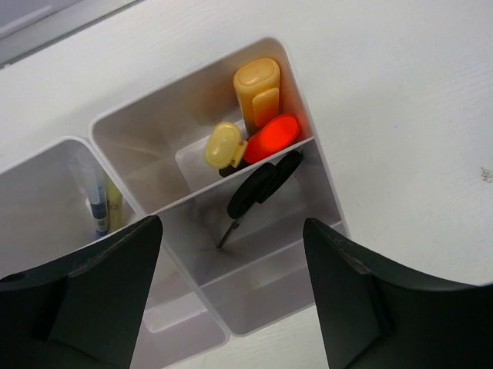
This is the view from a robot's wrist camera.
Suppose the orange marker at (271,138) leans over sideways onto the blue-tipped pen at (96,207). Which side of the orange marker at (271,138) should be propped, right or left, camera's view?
left
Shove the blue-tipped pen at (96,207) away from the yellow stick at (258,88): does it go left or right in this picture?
left
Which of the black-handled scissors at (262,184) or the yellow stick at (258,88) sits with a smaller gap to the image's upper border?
the yellow stick
